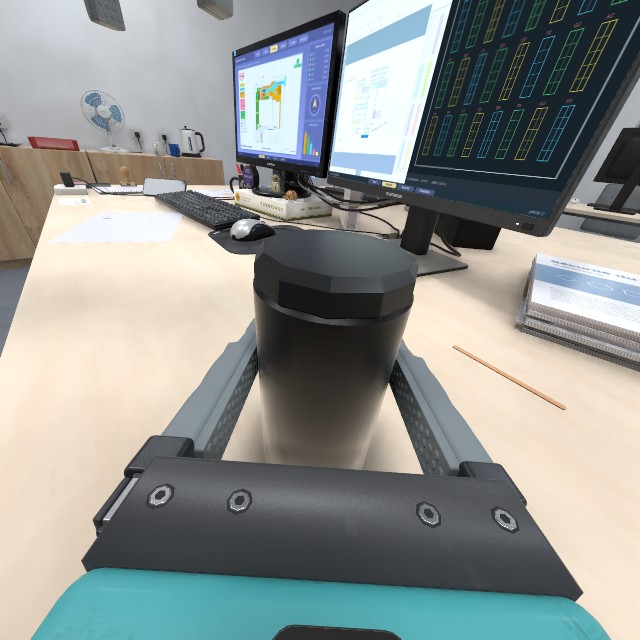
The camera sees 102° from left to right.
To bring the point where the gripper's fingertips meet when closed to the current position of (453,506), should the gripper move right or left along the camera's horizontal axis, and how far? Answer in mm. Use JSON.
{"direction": "right", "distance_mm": 24}

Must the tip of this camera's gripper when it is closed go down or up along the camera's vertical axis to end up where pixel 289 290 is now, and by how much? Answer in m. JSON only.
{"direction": "up", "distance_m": 0.018}

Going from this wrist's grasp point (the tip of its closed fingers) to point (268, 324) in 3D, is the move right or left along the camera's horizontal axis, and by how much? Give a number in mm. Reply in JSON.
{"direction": "left", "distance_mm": 23}

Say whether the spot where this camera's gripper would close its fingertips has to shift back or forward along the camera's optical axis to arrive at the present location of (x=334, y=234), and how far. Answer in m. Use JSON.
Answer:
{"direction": "back", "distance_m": 0.042}

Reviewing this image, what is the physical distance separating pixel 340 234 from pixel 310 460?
114 millimetres

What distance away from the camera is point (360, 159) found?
570mm

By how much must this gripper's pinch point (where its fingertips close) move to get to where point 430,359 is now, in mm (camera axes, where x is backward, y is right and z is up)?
(-117, 119, -35)

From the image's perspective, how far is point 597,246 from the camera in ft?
2.751

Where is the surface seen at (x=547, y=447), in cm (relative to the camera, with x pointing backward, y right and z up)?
(-20.4, 18.0, -10.1)

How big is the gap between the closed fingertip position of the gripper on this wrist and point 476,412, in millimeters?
165

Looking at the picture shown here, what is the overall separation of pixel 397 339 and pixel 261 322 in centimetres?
5.5

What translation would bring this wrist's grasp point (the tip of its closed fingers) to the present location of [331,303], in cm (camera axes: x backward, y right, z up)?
(8.6, 0.1, 1.4)

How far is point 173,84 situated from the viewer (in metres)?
2.359

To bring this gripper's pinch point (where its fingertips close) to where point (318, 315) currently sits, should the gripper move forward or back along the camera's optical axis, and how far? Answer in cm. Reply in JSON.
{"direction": "back", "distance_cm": 8.3}

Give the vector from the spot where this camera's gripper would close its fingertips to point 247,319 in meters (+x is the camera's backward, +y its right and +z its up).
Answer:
(-0.156, -0.094, 0.009)

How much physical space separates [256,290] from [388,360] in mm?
61

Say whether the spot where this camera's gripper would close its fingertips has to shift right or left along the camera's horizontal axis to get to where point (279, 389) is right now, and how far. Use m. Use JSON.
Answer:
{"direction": "left", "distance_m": 0.021}

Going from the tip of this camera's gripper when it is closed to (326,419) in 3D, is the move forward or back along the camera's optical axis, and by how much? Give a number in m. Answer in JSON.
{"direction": "back", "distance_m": 0.056}

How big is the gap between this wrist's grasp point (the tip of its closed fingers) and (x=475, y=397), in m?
0.174

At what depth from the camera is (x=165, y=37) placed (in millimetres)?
2198
